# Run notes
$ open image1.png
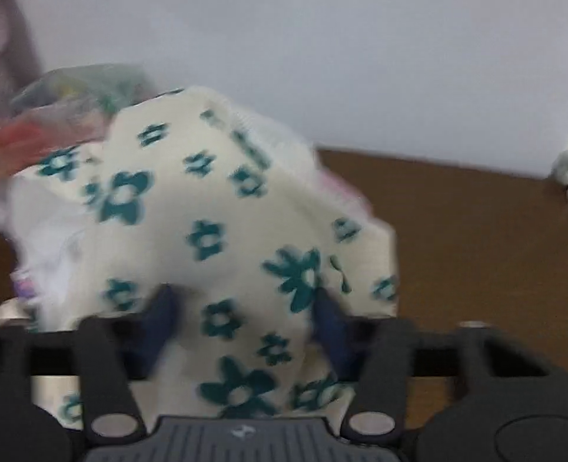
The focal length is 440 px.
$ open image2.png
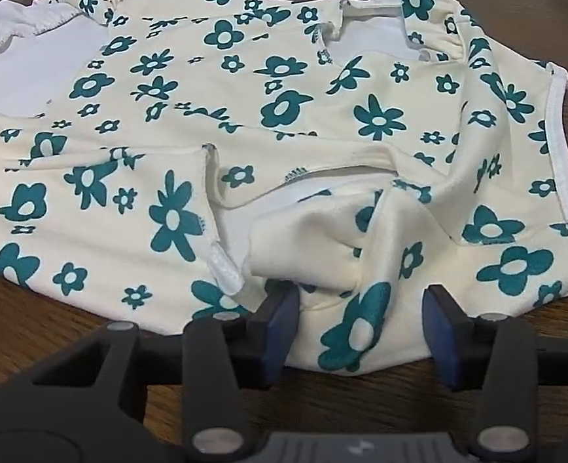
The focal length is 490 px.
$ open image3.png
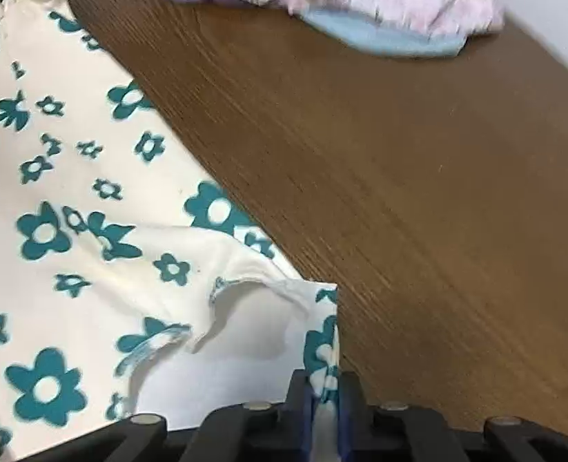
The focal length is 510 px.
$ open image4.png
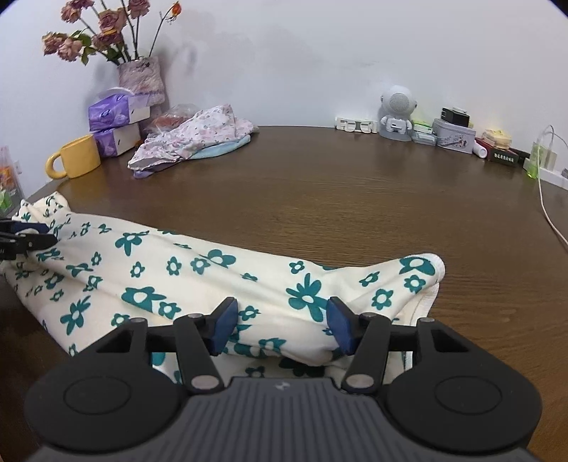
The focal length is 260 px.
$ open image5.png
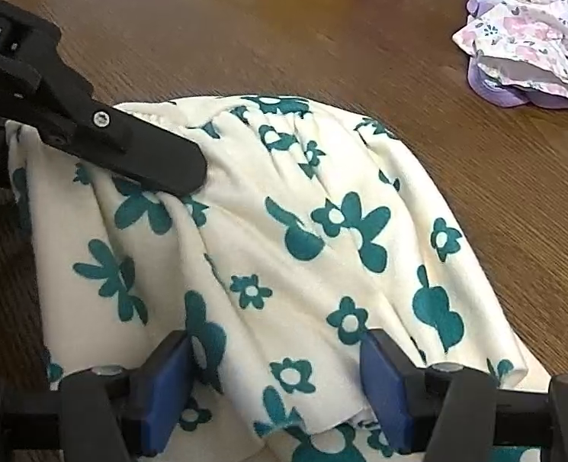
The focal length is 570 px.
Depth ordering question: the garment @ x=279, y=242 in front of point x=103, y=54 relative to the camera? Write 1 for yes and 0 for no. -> 1
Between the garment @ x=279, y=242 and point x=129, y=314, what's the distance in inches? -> About 1.9 in.
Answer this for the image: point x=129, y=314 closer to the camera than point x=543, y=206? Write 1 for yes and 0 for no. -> 1
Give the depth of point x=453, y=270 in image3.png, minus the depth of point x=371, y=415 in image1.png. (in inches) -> 8.0 in.
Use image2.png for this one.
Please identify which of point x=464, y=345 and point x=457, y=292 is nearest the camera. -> Point x=464, y=345.
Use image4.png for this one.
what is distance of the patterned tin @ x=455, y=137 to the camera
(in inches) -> About 20.1 in.
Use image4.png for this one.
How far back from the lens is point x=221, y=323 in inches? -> About 4.1 in.
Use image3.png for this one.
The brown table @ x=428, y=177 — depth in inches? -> About 11.9 in.
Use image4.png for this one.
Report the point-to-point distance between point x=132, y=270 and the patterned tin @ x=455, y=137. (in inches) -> About 26.8 in.
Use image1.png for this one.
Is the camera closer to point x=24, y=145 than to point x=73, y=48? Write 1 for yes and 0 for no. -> 1
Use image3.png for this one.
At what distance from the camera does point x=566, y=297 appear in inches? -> About 11.0 in.
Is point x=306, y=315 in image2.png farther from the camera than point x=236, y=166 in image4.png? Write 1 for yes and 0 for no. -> 0
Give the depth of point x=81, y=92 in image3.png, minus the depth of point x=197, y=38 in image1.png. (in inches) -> -2.3 in.
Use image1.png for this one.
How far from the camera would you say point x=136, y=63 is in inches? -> About 12.9 in.
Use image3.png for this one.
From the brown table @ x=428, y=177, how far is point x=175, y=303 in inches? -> About 7.1 in.
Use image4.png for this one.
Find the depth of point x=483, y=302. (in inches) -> About 6.7 in.
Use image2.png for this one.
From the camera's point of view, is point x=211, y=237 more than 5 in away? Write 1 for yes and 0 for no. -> 1
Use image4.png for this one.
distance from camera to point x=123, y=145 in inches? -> About 21.4 in.
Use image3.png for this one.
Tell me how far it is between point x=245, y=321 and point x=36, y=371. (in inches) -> About 3.3 in.
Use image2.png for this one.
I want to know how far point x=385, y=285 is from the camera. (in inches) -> About 5.7 in.
